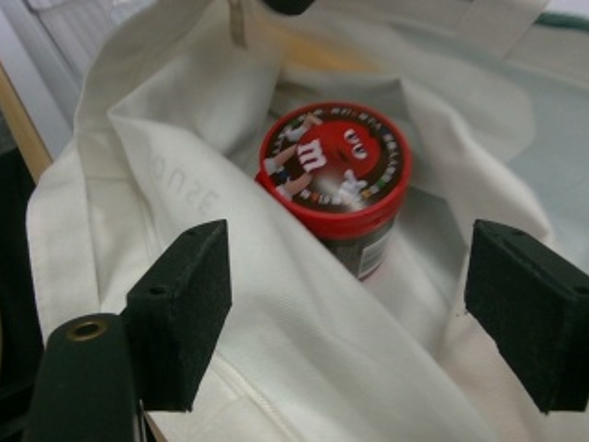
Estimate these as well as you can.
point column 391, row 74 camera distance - 21.0 centimeters
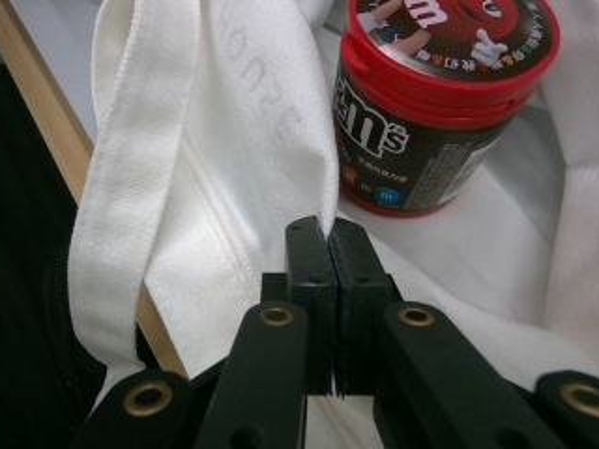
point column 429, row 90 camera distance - 11.5 centimeters
